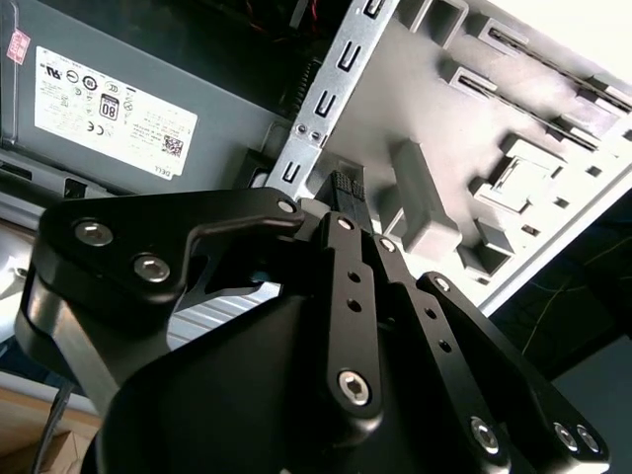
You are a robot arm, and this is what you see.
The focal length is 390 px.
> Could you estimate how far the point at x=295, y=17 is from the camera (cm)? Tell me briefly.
The point at x=295, y=17 sits 16.6 cm from the camera.
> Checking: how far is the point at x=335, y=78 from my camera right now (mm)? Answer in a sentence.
Along the camera's viewing axis, the point at x=335, y=78 is 166 mm out.
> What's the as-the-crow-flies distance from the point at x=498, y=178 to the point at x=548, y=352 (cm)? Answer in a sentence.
A straight line from the point at x=498, y=178 to the point at x=548, y=352 would be 167.8 cm long.
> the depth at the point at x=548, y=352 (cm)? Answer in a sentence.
From where the picture was taken, the point at x=548, y=352 is about 169.1 cm away.
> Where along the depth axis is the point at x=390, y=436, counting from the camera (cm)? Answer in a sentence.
Looking through the camera, the point at x=390, y=436 is about 6.9 cm away.
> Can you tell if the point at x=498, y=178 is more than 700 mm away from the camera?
No.
